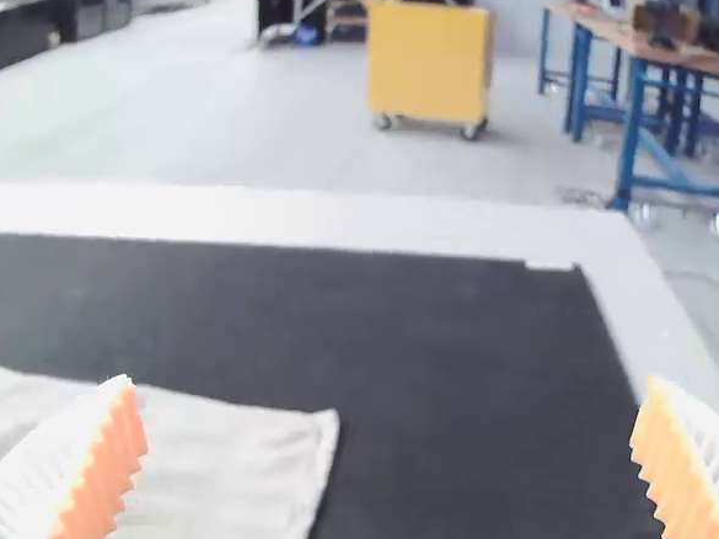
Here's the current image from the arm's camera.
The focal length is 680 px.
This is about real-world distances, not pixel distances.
From point [333, 25] to point [196, 336] it is 19.8 feet.
The z-distance from the camera to point [601, 108] is 12.4 feet.
The direct distance between point [601, 108] and point [6, 55] works out to 18.0 feet.
Between point [333, 25] and point [196, 336], the object deeper in the scene is point [333, 25].
